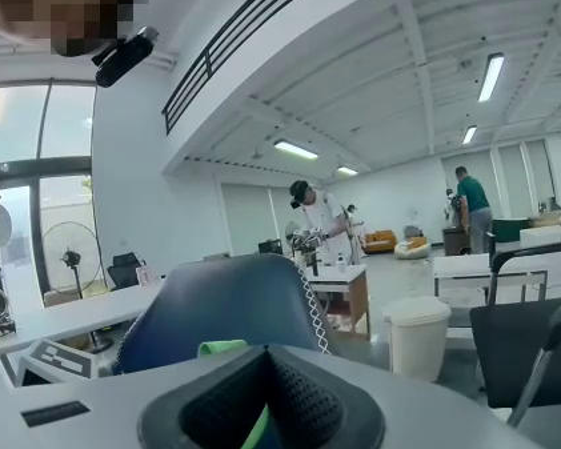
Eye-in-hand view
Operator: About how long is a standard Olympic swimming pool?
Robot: 50 metres
Operator: At what distance from the camera does the chair at (217,300) appear?
Robot: Around 0.3 m
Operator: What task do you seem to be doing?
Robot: I seem to be handling something bright green near a dark blue chair-like object, but the exact task isn't clear.
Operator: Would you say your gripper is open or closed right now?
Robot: Closed or nearly closed
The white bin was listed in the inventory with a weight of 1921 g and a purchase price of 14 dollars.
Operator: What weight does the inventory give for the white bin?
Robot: 1921 g
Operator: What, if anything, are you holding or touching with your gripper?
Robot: Something bright green is at my gripper's jaws, but I can't tell what it is or whether I'm gripping it.
